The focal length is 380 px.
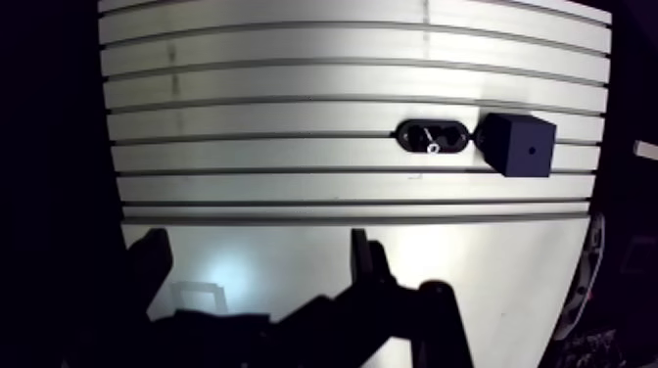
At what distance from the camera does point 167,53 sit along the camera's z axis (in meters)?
0.461

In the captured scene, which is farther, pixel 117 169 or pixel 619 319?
pixel 619 319

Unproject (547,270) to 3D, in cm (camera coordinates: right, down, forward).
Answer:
(39.9, 13.7, 57.7)

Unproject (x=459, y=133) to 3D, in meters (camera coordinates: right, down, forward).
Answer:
(0.183, -0.083, 0.485)

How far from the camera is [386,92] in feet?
1.585

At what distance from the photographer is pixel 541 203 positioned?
1.782ft

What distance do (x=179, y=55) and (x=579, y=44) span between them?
23.33 inches

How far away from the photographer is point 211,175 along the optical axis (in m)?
0.525

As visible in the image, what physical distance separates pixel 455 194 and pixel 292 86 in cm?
28.2

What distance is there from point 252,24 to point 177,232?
32.3cm

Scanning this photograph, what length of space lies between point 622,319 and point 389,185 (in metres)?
2.502

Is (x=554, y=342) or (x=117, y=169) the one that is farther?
(x=554, y=342)

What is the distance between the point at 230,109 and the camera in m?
0.491

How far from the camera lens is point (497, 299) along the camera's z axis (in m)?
0.599

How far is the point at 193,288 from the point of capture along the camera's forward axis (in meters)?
0.580

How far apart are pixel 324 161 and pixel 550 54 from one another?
1.242 feet

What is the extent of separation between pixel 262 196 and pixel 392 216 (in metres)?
0.190

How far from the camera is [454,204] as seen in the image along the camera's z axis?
0.544m

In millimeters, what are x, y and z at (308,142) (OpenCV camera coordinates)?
(-22, -70, 508)

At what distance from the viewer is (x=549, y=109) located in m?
0.492
